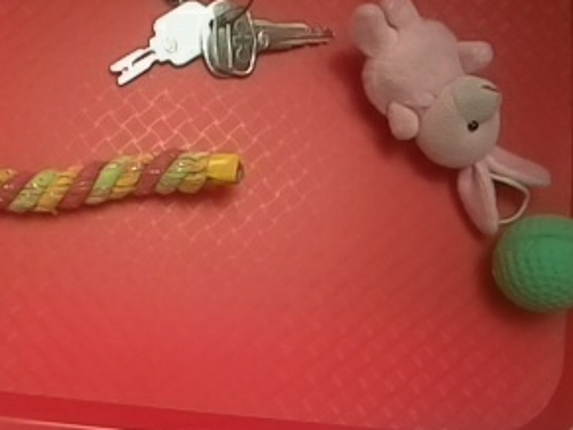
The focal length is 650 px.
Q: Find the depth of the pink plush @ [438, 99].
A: 29.4 cm
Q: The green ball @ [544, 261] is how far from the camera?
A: 29.8 cm
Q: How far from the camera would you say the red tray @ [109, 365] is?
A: 26.9 cm
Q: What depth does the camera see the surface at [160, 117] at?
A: 29.2 cm
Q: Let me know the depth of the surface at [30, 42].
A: 28.3 cm
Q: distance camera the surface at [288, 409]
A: 28.4 cm
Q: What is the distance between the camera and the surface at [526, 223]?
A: 30.5 cm
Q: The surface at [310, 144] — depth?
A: 30.5 cm
